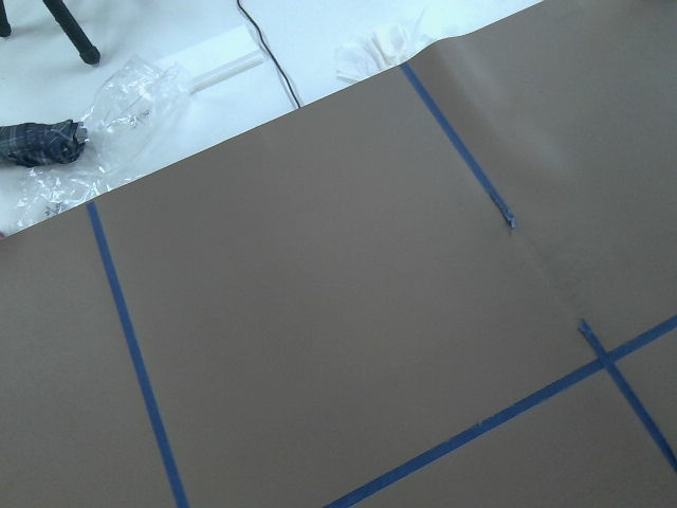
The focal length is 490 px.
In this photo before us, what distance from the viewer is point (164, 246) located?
20.77 inches

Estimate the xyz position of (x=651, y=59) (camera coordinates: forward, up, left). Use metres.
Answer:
(0.580, 0.234, -0.370)

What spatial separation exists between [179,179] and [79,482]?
1.042 feet

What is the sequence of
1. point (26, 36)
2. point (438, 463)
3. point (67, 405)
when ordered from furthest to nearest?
point (26, 36) > point (67, 405) > point (438, 463)

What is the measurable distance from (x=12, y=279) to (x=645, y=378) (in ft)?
2.10

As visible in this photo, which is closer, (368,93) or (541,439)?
(541,439)

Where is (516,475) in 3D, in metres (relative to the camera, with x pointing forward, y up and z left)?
(0.427, -0.190, -0.154)

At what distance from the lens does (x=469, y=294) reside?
1.602 feet

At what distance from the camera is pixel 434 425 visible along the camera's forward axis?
1.461 feet

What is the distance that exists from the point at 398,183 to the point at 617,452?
12.90 inches

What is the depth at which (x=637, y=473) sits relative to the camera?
0.42 m

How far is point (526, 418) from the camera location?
443 mm

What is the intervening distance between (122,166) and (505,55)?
51.0 centimetres

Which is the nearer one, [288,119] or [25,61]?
[288,119]

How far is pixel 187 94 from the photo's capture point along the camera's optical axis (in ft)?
2.39

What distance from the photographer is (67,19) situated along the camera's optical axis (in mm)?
732

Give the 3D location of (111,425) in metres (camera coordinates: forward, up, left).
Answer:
(0.462, -0.159, 0.214)

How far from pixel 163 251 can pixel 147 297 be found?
52mm

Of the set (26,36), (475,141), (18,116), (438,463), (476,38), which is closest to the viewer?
(438,463)

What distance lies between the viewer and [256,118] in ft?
2.34

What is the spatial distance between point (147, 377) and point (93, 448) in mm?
77

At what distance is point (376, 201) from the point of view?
0.53 metres

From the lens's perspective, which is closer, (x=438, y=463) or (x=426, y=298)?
(x=438, y=463)
